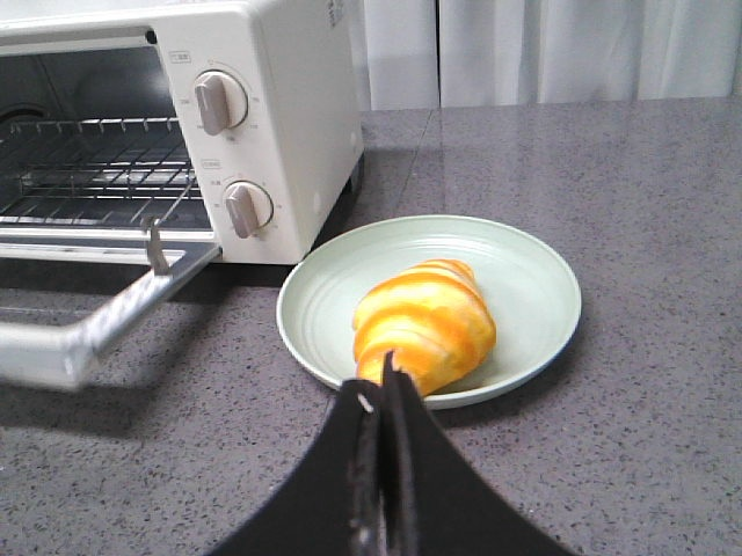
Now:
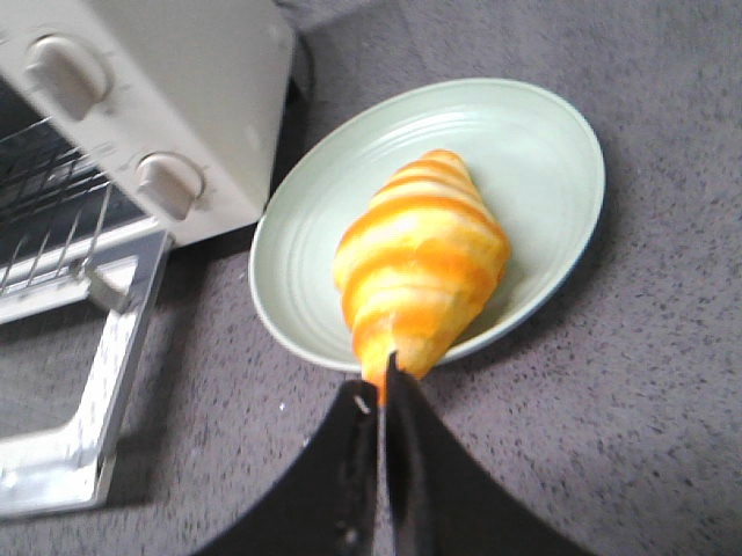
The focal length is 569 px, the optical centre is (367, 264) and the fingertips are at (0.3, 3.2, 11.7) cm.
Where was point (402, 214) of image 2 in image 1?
[427, 283]
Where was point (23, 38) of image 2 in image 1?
[201, 65]
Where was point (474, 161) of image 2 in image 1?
[481, 281]
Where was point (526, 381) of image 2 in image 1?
[477, 447]
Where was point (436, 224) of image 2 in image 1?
[451, 298]
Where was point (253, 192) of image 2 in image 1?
[302, 240]
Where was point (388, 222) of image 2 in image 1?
[415, 286]
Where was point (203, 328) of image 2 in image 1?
[215, 332]
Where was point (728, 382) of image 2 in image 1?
[629, 490]
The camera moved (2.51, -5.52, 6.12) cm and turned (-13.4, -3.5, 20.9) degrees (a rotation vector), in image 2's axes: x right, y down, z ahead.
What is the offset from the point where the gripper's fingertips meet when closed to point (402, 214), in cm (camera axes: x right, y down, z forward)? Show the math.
Same point in image 1: (427, 283)
Lens distortion: small
Corrected for the turn = (427, 283) rotated by (13.4, 3.5, -20.9) degrees = (442, 121)
Shift in y = 121 - 214 = -93 px
Pixels from centre = 121 - 264 = -143 px
Depth = (focal length * move down - pixels from centre * move ahead) / shift = (569 * (-5.52) - (-143) * 6.12) / (-93) = (-3140.88 - (-875.16)) / (-93) = -2265.72 / (-93) = 24.4 cm
Right of the camera = (x - centre x) * depth / focal length = (402 - 367) * 24.4 / 569 = 1.5 cm
Down from the camera = (y - centre y) * depth / focal length = (214 - 264) * 24.4 / 569 = -2.1 cm
Offset = (right, down, depth) - fingertips = (1.5, -2.1, 24.4) - (0.3, 3.2, 11.7) = (1.2, -5.3, 12.7) cm
Between the fingers? no
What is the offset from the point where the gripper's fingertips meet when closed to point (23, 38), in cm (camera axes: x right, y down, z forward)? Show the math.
Same point in image 1: (201, 65)
Lens distortion: small
Corrected for the turn = (201, 65) rotated by (13.4, 3.5, -20.9) degrees = (133, -15)
Shift in x = 133 - 23 = 110 px
Pixels from centre = 133 - 367 = -234 px
Depth = (focal length * move right - pixels from centre * move ahead) / shift = (569 * 2.51 - (-234) * 6.12) / 110 = (1428.19 - (-1432.08)) / 110 = 2860.27 / 110 = 26.0 cm
Right of the camera ≈ -15.5 cm
Down from the camera ≈ -10.2 cm
Offset = (right, down, depth) - fingertips = (-15.5, -10.2, 26.0) - (0.3, 3.2, 11.7) = (-15.8, -13.4, 14.3) cm
Between the fingers? no
